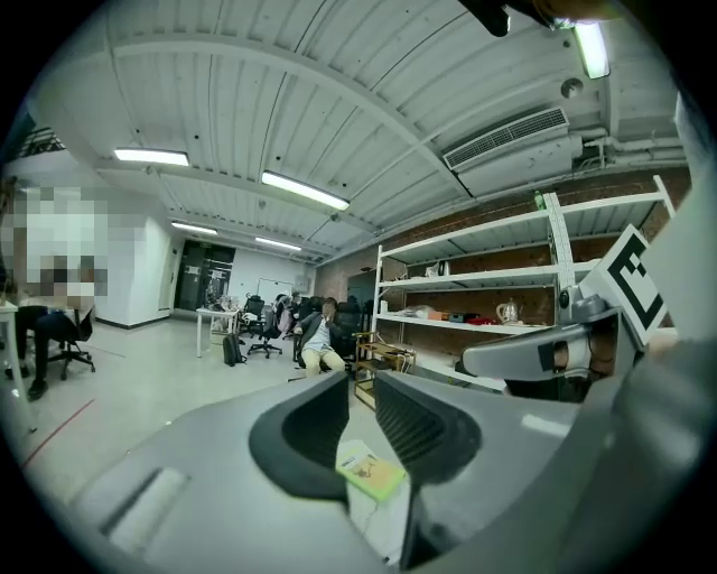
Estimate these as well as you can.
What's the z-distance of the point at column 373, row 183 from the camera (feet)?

The point at column 373, row 183 appears at a camera distance of 7.2 feet.

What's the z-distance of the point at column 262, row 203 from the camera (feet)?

The point at column 262, row 203 appears at a camera distance of 9.0 feet.

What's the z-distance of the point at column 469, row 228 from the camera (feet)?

The point at column 469, row 228 appears at a camera distance of 4.2 feet.

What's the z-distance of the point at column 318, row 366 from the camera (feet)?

The point at column 318, row 366 appears at a camera distance of 5.2 feet.

